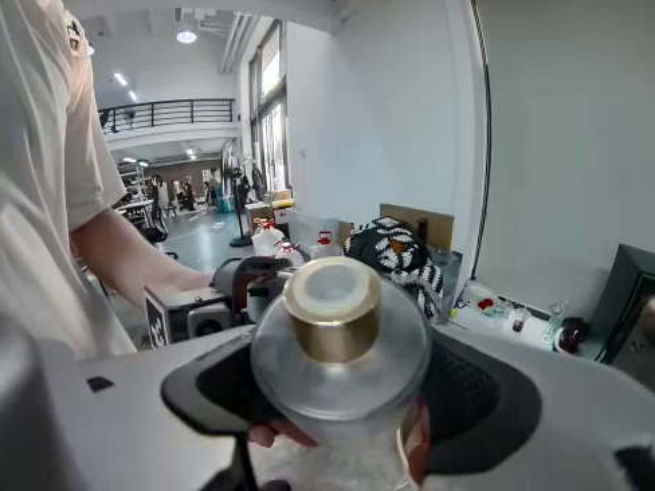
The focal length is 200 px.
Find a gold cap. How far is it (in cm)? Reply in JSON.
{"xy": [333, 317], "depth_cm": 6.6}
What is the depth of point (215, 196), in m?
5.404
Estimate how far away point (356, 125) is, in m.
1.652
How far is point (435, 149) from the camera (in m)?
1.137
